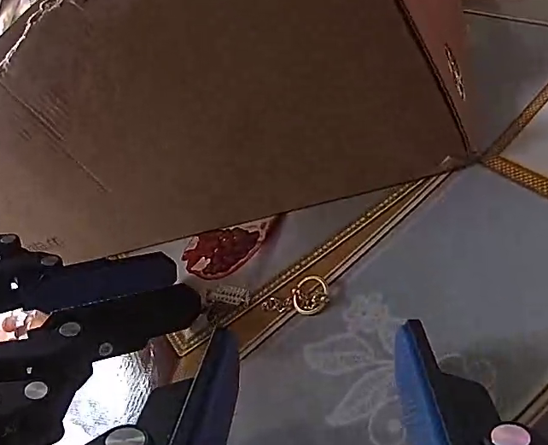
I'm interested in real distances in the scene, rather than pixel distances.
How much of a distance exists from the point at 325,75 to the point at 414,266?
6.0cm

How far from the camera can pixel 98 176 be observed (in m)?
0.20

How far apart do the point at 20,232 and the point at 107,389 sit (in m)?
0.11

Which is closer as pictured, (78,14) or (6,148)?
(78,14)

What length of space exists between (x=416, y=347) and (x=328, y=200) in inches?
3.45

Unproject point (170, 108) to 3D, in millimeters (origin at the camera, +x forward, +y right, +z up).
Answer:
(166, -34, 37)

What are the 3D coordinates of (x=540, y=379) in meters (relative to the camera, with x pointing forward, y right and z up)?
(0.103, 0.059, -0.035)

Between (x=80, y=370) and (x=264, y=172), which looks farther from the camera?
(x=264, y=172)

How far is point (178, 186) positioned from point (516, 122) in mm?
124

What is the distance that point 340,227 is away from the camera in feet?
0.58

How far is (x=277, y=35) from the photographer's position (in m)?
0.14

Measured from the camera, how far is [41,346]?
5.70 inches

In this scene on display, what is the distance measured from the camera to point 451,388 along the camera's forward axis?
91mm

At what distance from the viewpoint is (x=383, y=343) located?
0.14 meters

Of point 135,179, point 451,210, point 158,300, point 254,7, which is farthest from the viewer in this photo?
point 135,179

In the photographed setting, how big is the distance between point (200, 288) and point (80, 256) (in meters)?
0.10

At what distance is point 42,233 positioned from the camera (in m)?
0.25

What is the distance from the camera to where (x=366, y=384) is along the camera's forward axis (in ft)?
0.43

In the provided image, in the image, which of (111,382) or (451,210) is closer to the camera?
(451,210)

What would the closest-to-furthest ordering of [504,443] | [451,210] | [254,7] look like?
[504,443] < [254,7] < [451,210]

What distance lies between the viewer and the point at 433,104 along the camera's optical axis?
0.470 feet

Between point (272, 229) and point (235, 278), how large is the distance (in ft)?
0.08

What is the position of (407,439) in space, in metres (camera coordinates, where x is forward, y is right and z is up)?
(0.114, 0.031, -0.052)
